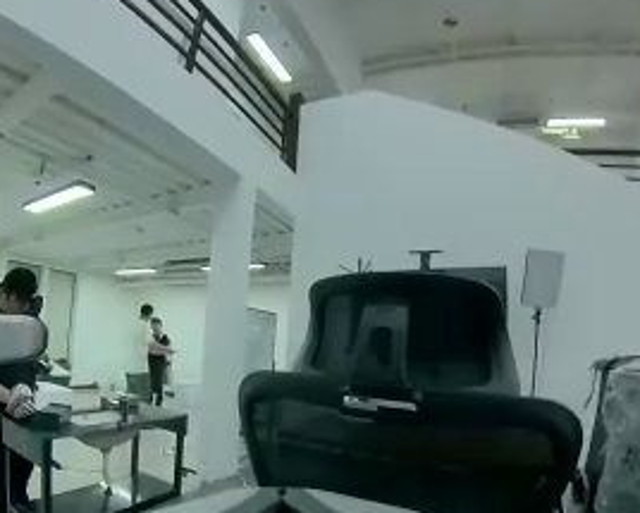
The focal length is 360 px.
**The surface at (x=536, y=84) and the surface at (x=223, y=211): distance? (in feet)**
20.9 feet

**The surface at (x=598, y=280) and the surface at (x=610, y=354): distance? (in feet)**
1.8 feet

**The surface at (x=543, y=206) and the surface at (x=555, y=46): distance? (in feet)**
14.3 feet

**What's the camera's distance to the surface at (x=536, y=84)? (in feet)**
19.5 feet

